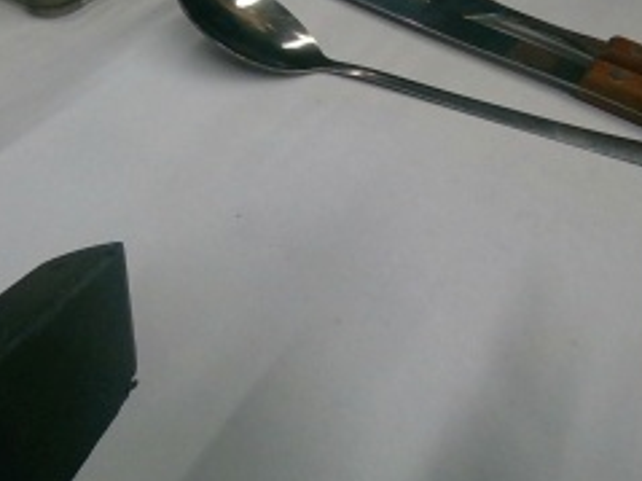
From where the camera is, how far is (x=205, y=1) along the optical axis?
181mm

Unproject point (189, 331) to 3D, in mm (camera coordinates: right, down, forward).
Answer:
(-30, 21, 136)

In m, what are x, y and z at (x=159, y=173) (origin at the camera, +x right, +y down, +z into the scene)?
(-0.045, -0.019, 0.164)

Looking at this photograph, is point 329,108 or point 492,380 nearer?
point 492,380

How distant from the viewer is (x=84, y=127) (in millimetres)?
173

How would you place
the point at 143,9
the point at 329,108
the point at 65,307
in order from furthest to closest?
the point at 143,9 > the point at 329,108 > the point at 65,307

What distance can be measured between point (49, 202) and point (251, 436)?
0.083 m

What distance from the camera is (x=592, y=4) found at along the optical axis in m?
0.228

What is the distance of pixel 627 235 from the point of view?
0.522 ft

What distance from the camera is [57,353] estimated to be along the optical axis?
0.068m

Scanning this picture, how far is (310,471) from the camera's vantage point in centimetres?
12.0

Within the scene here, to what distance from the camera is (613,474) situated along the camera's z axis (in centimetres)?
12.2

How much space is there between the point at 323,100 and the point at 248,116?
2.5cm

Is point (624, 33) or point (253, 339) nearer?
point (253, 339)

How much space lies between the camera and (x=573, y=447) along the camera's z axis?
0.125 meters

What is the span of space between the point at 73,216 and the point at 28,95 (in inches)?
2.04

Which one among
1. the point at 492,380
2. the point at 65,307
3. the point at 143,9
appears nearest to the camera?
the point at 65,307

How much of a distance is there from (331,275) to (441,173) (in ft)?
0.160

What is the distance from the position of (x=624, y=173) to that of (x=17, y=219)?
0.566 feet

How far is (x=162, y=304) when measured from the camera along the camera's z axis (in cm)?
14.0

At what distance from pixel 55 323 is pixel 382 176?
11.5 cm

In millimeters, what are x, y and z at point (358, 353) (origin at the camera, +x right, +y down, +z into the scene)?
(9, 26, 135)

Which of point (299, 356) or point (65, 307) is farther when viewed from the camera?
point (299, 356)
